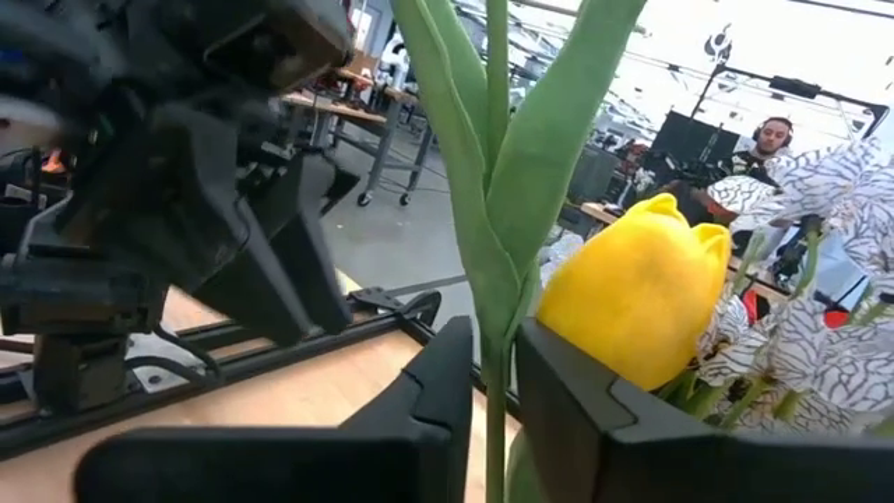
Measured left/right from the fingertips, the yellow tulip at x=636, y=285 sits 0.033 m right.
